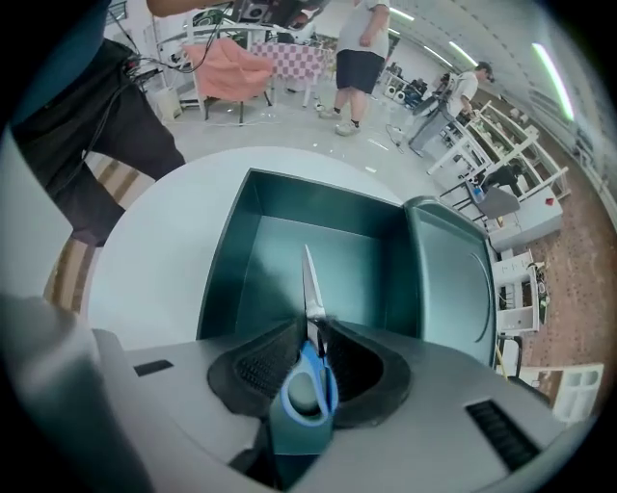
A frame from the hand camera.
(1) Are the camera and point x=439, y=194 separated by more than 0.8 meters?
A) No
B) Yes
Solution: B) Yes
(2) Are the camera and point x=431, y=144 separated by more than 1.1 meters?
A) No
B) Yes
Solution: B) Yes
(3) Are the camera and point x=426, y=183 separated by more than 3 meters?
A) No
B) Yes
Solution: A) No
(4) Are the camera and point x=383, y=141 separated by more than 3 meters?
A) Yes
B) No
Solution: B) No
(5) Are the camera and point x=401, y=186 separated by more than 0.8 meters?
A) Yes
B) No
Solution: A) Yes
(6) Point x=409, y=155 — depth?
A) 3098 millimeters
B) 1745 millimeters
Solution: B) 1745 millimeters
